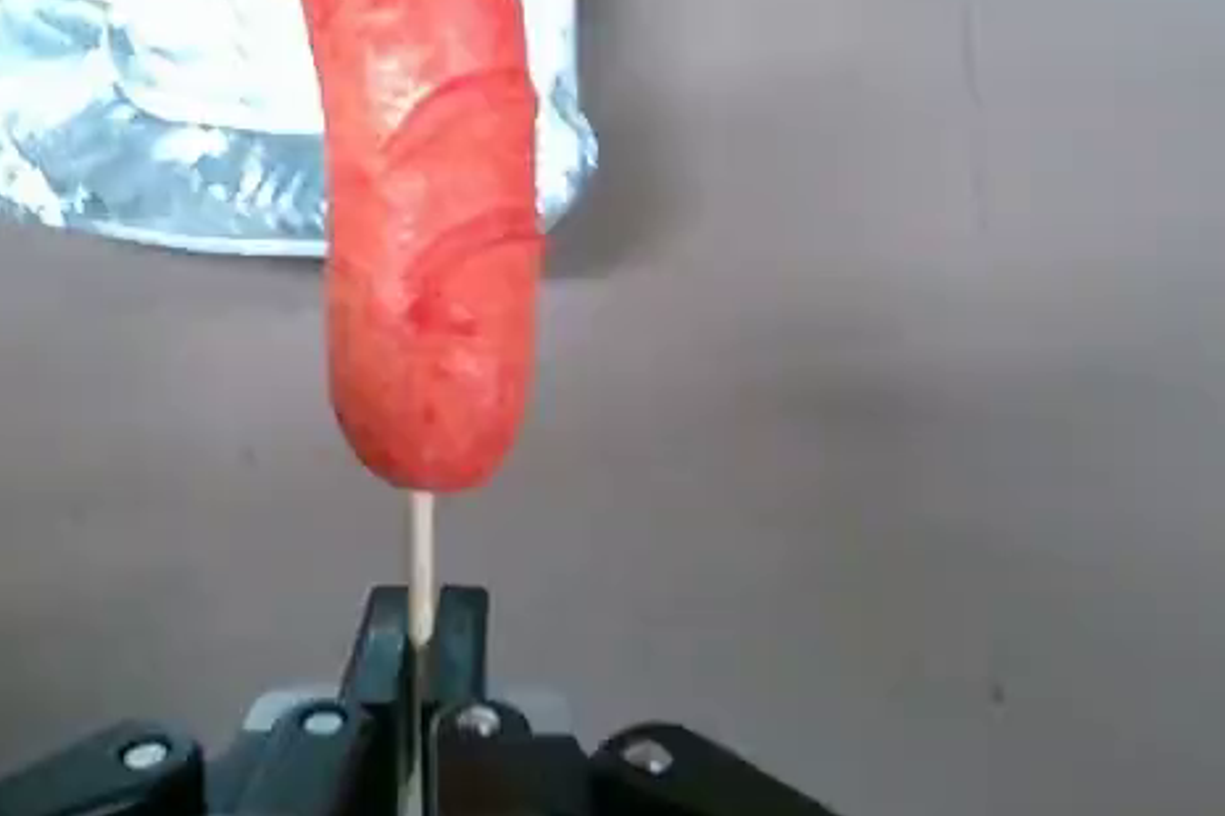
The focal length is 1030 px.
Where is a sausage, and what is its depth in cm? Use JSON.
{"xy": [401, 85], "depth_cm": 11.2}
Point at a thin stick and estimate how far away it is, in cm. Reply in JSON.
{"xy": [425, 548], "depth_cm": 14.3}
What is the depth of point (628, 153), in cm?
27.8
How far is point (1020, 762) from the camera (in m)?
0.300
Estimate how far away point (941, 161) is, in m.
0.272
